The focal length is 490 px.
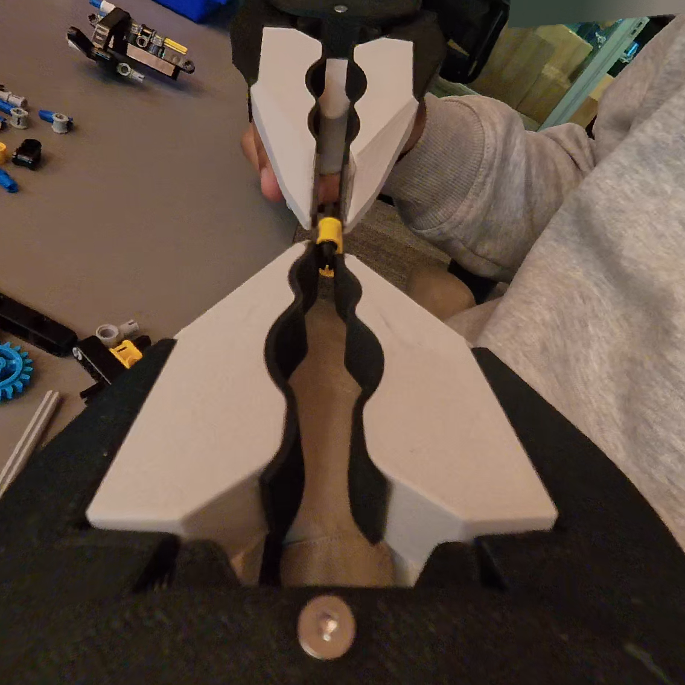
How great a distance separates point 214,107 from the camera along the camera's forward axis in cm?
33.5

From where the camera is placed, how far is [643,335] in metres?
0.191

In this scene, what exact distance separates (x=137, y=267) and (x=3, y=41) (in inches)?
7.62

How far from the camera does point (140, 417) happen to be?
0.262 ft

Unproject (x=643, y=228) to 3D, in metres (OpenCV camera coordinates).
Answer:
(0.129, -0.050, 0.206)

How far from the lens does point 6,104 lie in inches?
9.12

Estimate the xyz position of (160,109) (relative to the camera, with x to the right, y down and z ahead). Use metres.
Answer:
(-0.119, -0.154, 0.301)

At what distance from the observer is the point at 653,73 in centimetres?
27.1

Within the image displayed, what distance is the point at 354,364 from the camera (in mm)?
110

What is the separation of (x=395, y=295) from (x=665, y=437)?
12.2 cm

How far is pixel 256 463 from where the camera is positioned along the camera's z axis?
0.074m

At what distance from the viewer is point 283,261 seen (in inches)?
4.75

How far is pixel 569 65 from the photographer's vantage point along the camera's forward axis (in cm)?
367.8

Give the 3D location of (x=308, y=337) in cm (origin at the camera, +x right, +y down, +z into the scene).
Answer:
(-1.7, -0.5, 23.5)
